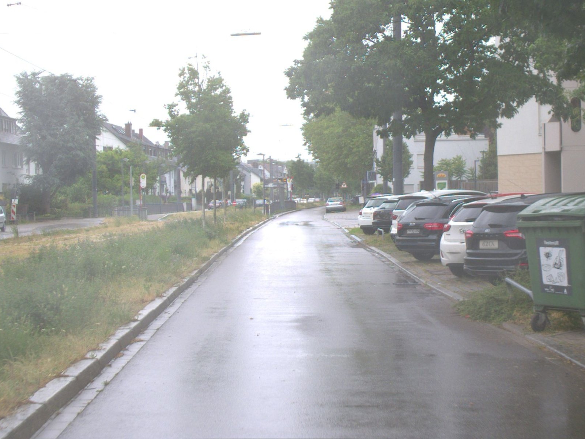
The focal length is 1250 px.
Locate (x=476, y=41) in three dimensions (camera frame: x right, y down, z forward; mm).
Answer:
(5733, -5477, 38938)

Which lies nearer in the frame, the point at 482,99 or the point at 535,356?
the point at 535,356

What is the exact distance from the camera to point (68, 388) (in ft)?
30.9

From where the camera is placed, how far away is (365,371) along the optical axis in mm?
10809

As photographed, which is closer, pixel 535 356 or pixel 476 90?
pixel 535 356

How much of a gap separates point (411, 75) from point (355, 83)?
6.46 ft

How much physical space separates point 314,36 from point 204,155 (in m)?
5.67

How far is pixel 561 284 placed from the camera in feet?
43.5

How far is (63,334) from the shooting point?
11943 mm

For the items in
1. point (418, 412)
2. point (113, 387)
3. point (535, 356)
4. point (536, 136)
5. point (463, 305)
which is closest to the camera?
point (418, 412)

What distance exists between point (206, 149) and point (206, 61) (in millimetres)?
3055

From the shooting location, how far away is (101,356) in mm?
10973

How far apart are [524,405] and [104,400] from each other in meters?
3.10

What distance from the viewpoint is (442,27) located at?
46459mm

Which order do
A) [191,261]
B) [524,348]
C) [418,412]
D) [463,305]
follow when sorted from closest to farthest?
[418,412] < [524,348] < [463,305] < [191,261]

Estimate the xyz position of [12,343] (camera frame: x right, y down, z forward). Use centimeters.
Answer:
(-248, 109, 1108)

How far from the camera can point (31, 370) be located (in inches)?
394

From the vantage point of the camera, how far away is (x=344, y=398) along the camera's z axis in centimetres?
951

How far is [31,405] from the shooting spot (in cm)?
840

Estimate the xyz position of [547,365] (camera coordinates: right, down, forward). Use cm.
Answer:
(230, 130, 1129)

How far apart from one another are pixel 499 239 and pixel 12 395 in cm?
1197

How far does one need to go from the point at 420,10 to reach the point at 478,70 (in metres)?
3.17

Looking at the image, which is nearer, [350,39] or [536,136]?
[350,39]
